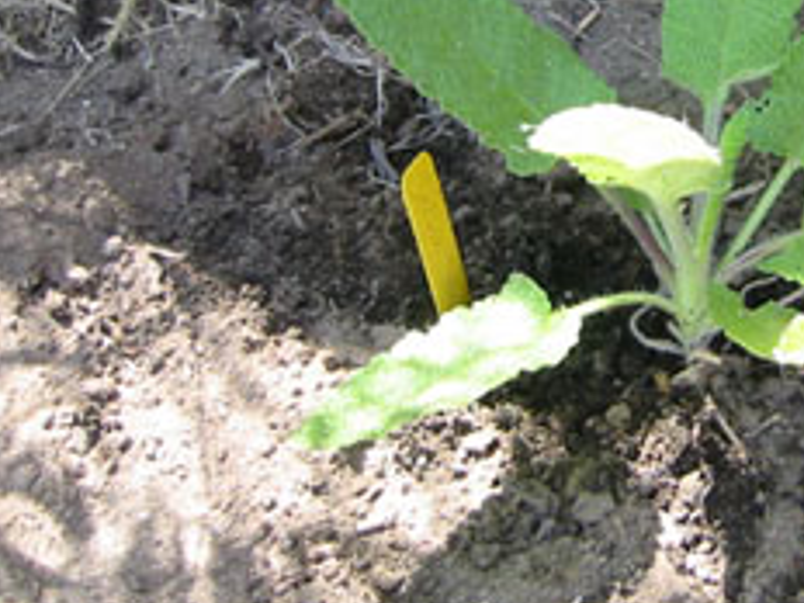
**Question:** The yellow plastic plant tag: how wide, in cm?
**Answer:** Approx. 1.3 centimeters.

